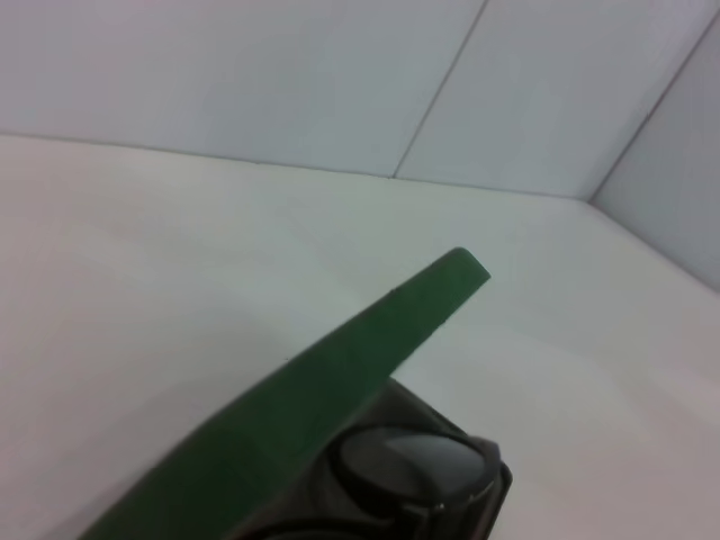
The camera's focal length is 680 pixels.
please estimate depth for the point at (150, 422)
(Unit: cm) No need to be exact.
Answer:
22 centimeters
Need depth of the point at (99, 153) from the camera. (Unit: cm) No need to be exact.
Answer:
35 centimeters
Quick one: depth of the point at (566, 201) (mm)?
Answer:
763 millimeters
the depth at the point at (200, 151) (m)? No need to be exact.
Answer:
0.40 meters
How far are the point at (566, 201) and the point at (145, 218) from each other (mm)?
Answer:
559 millimeters
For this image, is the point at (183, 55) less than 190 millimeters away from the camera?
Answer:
no
